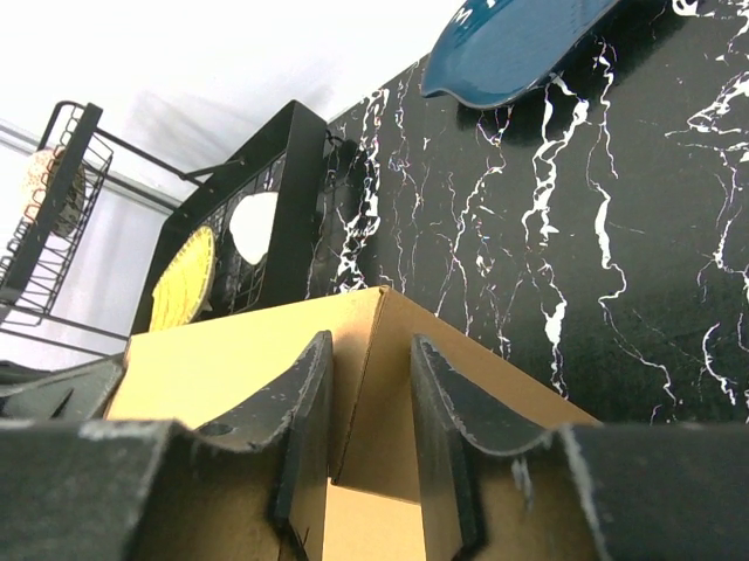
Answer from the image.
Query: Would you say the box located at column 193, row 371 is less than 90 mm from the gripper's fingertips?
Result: no
